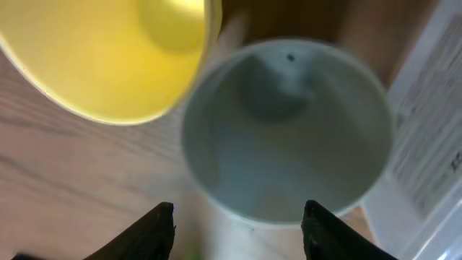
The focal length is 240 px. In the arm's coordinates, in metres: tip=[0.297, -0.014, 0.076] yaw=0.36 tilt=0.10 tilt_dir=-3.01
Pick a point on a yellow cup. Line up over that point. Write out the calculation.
Yellow cup: at (108, 53)
Spot straight below the gripper: (243, 125)
Offset right in the image ≈ -0.065 m
Offset up in the image ≈ 0.057 m
Image right, in the arm's axes = (cos(yaw), sin(yaw)) = (cos(0.36), sin(0.36)) = (0.936, 0.352)
Image up, in the arm's axes = (-sin(yaw), cos(yaw)) = (-0.352, 0.936)
Move = offset right · image right + offset up · image up = -0.065 · (0.936, 0.352) + 0.057 · (-0.352, 0.936) = (-0.081, 0.030) m
Goal = tip + move = (0.297, -0.014) + (-0.081, 0.030) = (0.216, 0.016) m
Length of the move = √((-0.081)² + 0.030²) = 0.086 m
Lined up already (within 0.02 m)? 0.086 ≥ 0.02, so no
